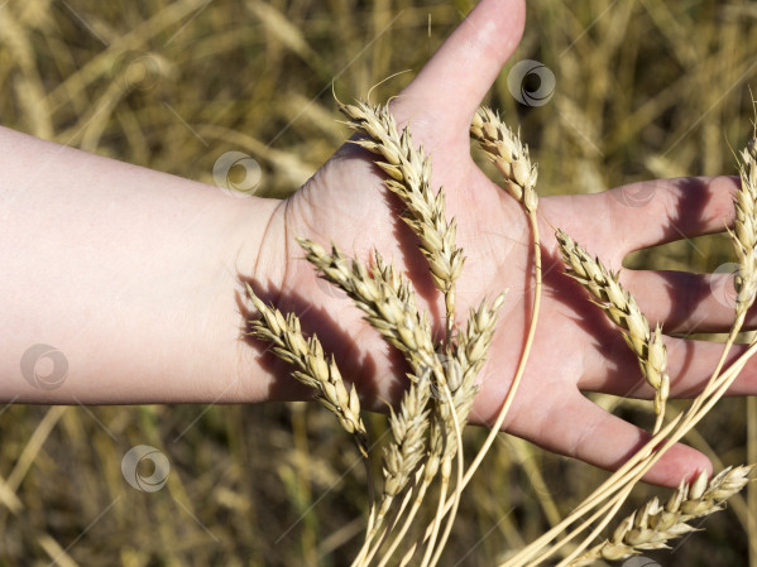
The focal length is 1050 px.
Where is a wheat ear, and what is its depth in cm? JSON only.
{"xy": [412, 193], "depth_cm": 29.1}
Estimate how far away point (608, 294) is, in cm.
31.0
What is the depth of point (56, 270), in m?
0.350
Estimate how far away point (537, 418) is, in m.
0.370
